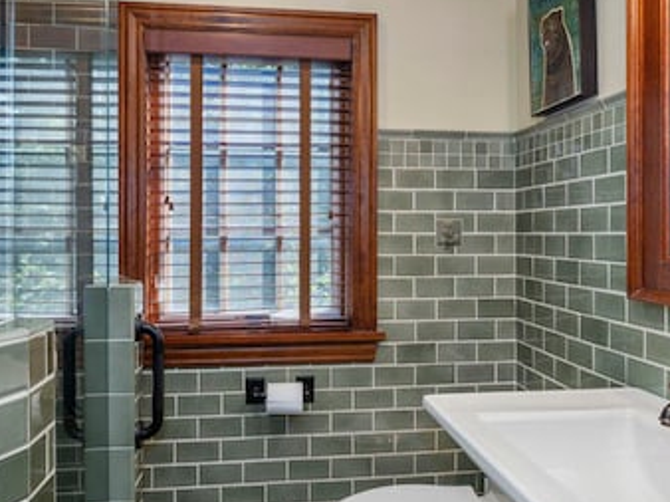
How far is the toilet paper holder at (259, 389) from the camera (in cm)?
228.9
